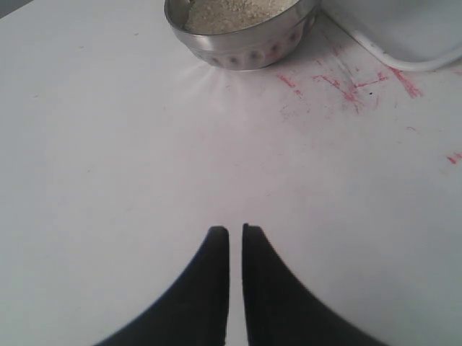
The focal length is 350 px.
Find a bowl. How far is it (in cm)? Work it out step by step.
Location: (257, 46)
Edge pixels: (175, 34), (302, 34)
Size in the image = 302 − 175 = 127 px
True size ≈ 12.6 cm
Distance = focal length × true size / size in the image = 350 × 12.6 / 127 = 34.7 cm
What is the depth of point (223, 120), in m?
0.39
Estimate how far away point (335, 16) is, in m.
0.42
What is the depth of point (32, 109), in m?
0.49
